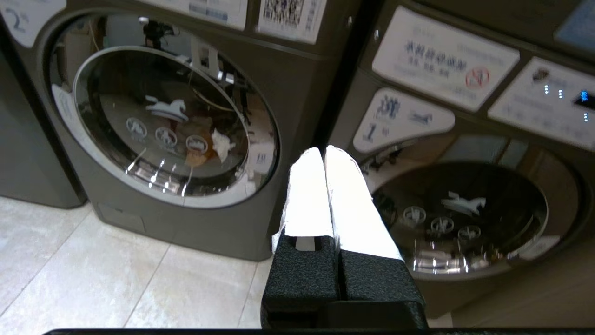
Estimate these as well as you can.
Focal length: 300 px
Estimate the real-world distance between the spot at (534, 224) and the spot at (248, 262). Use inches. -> About 34.7 inches
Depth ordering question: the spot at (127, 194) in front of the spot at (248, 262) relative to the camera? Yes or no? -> Yes
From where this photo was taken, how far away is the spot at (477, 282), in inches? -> About 34.5 inches
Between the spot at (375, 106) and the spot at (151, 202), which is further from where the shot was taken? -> The spot at (151, 202)
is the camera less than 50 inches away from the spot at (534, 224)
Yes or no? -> Yes
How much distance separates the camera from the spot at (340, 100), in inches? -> About 23.9 inches
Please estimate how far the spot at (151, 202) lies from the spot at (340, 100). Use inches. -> About 26.4 inches
